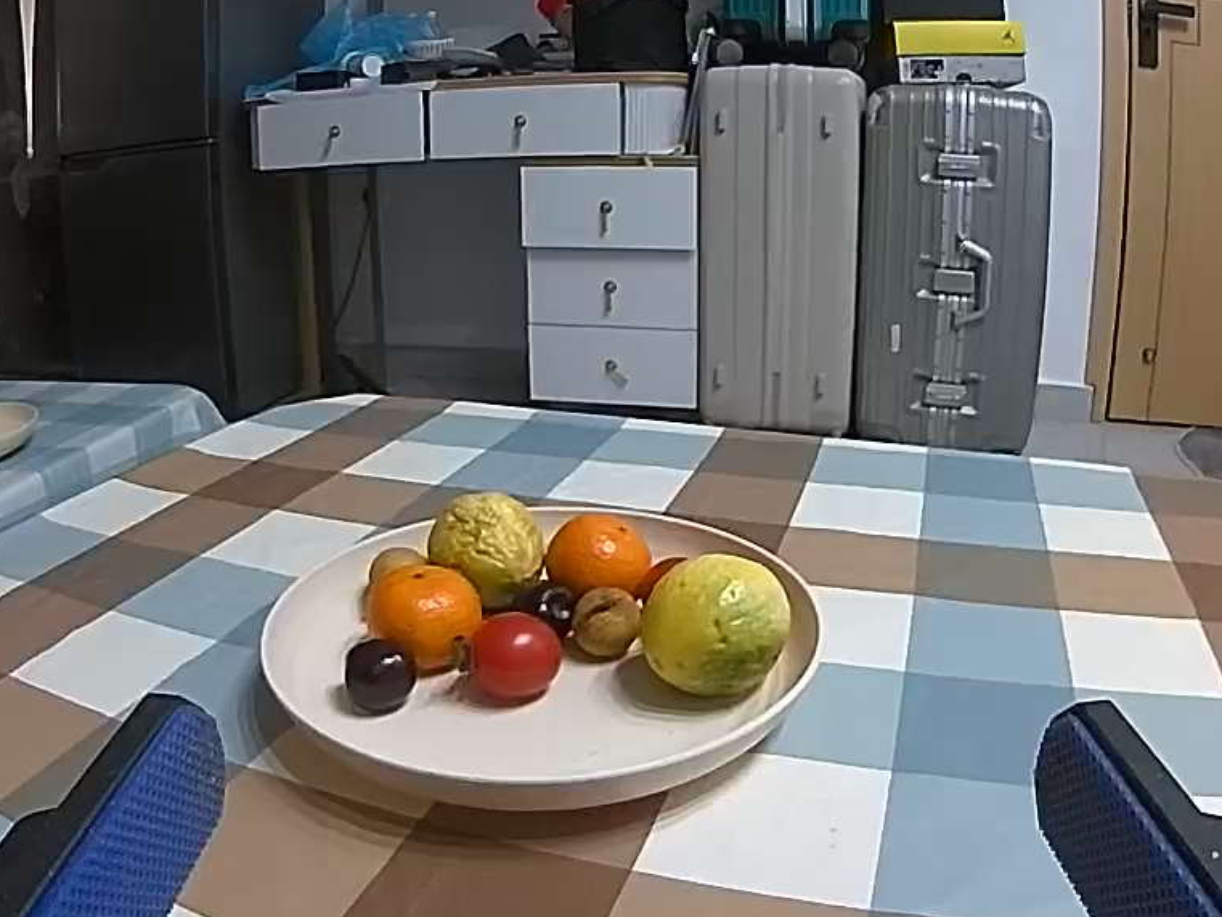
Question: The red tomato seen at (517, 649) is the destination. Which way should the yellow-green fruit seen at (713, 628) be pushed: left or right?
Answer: left

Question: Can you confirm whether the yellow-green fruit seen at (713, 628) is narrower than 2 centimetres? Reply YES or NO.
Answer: NO

